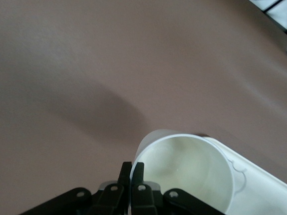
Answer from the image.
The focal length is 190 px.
The cup at (188,175) or the surface at (14,53), farther from camera?
A) the surface at (14,53)
B) the cup at (188,175)
-> A
Please report the distance between the lens and the surface at (165,147).
A) 216mm
B) 99mm
-> A
Is the surface at (109,186) nearer to the point the photo was taken from than the surface at (29,138)?
A) Yes
B) No
-> A
The surface at (47,104): less than 600mm from camera?
A) No
B) Yes
-> B
